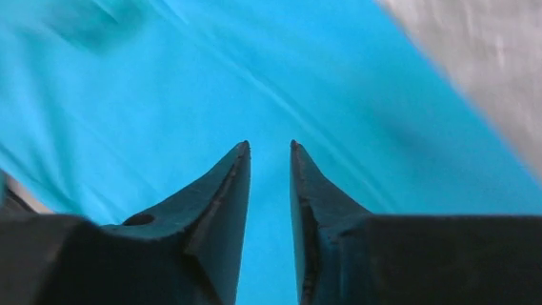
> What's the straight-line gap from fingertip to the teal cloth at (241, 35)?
~14 centimeters.
